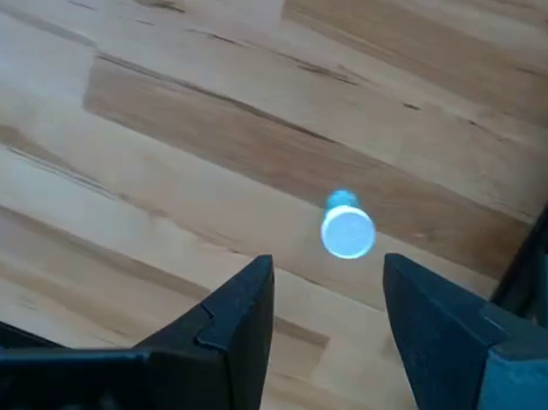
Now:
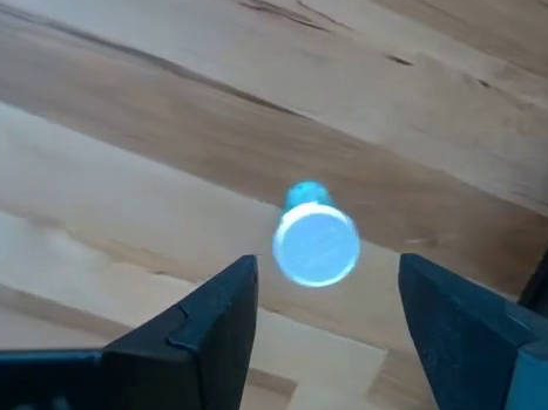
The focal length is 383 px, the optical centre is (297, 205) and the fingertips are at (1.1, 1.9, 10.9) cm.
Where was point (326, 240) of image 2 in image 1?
[354, 228]
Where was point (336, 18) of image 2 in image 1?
[366, 77]
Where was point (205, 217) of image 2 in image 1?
[269, 212]
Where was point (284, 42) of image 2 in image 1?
[329, 93]
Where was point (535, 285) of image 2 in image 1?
[511, 273]
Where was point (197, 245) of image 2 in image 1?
[262, 232]
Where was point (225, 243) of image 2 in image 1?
[282, 231]
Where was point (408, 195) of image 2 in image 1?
[415, 201]
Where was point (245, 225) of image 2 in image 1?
[296, 219]
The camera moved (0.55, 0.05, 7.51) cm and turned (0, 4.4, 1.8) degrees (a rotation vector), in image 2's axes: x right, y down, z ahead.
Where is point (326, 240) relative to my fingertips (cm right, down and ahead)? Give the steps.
Match in image 1: (354, 228)
Lens distortion: small, but the shift is too small to rely on once the turn is undone
Depth ≈ 12.3 cm
Right of the camera = (x - centre x) × depth / focal length = (326 - 297) × 12.3 / 383 = 0.9 cm
Down from the camera = (y - centre y) × depth / focal length = (240 - 205) × 12.3 / 383 = 1.1 cm
Offset = (right, down, depth) - fingertips = (0.9, 1.1, 12.3) - (1.1, 1.9, 10.9) = (-0.2, -0.8, 1.4) cm
Between the fingers? no
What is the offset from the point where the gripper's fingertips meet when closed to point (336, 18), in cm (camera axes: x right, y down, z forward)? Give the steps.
Match in image 1: (366, 77)
Lens distortion: small
Corrected for the turn = (366, 77) rotated by (0, -4.4, -1.8) degrees = (332, 77)
Parallax in y = 77 - 18 = 59 px
Pixels from centre = 77 - 205 = -128 px
Depth = (focal length × move down - pixels from centre × move ahead) / parallax = (383 × 0.05 - (-128) × 7.51) / 59 = (19.15 - (-961.28)) / 59 = 980.43 / 59 = 16.6 cm
Right of the camera = (x - centre x) × depth / focal length = (336 - 297) × 16.6 / 383 = 1.7 cm
Down from the camera = (y - centre y) × depth / focal length = (18 - 205) × 16.6 / 383 = -8.1 cm
Offset = (right, down, depth) - fingertips = (1.7, -8.1, 16.6) - (1.1, 1.9, 10.9) = (0.6, -10.0, 5.7) cm
Between the fingers? no
